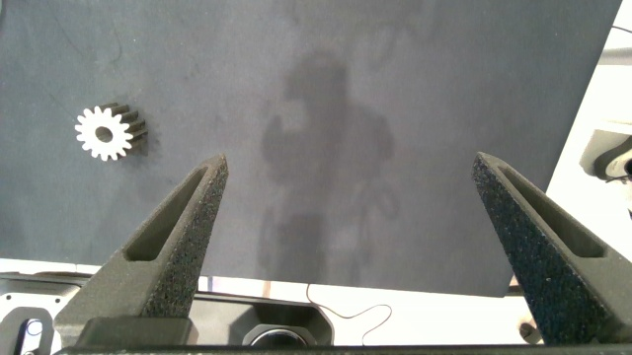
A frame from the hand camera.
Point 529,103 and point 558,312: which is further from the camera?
From the camera's viewpoint, the farther of point 529,103 and point 558,312 is point 529,103.

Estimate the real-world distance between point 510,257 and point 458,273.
Between point 510,257 and point 458,273, the distance is 0.329 meters.

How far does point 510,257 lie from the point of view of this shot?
The depth of point 510,257 is 0.100 meters.

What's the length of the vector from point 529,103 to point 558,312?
The real-world distance between point 529,103 and point 558,312 is approximately 0.314 meters.

